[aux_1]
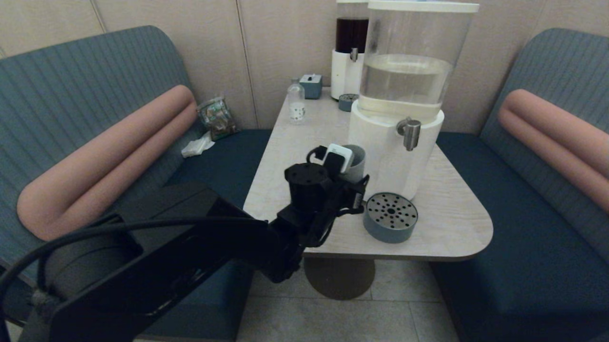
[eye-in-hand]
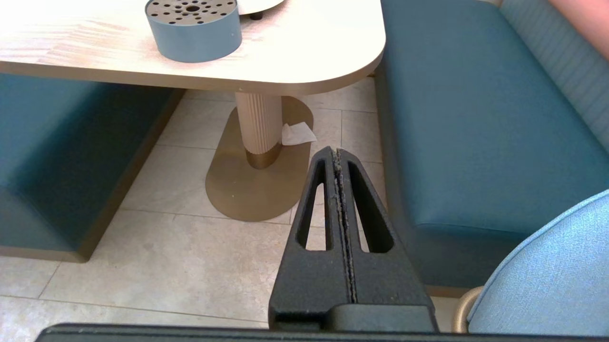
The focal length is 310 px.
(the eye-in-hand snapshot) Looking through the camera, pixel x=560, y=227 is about 26.5 centimetres away.
